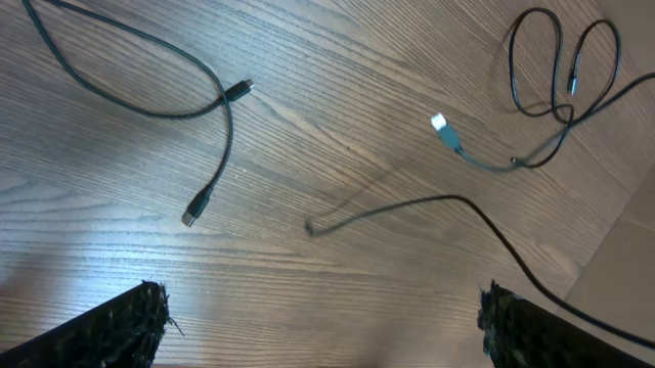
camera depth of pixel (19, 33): 260 mm.
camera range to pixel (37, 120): 282 mm.
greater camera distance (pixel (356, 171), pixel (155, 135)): Pixel (356, 171).
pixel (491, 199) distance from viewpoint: 582 mm.
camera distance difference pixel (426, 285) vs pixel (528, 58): 84 mm.
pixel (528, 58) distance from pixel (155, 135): 528 mm.
